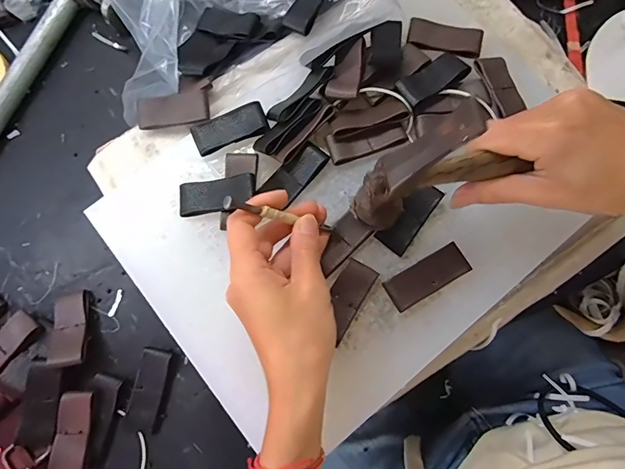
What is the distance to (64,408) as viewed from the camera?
0.332 meters

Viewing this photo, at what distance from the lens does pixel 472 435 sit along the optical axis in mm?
415

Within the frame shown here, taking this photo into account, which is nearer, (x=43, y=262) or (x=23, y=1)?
(x=43, y=262)

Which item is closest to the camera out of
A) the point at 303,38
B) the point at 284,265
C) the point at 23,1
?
the point at 284,265

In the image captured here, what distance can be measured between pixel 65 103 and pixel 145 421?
307 mm

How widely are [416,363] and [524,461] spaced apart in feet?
0.479

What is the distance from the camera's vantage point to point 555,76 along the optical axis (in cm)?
36.2

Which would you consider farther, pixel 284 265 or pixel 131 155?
pixel 131 155

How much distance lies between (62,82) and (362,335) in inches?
14.90

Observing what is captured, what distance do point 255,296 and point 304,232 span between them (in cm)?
5.8

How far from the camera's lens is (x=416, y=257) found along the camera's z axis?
1.028 ft

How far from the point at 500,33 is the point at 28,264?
0.474 meters

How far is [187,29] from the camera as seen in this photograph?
418 millimetres

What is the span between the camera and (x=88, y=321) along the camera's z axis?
353 millimetres

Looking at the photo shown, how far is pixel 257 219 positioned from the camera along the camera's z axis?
27.0cm

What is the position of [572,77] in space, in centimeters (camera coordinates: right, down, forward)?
(23.2, -14.0, 36.1)

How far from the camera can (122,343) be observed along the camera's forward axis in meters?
0.356

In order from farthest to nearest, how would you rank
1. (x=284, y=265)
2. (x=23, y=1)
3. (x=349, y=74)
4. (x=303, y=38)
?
(x=23, y=1) > (x=303, y=38) > (x=349, y=74) > (x=284, y=265)

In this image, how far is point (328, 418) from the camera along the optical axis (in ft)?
0.925

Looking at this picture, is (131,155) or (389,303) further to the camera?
(131,155)

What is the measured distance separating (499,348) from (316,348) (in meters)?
0.311

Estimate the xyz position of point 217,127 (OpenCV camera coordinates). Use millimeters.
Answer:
(-76, -86, 336)

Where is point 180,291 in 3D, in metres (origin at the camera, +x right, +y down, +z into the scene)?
(-0.099, 0.043, 0.316)
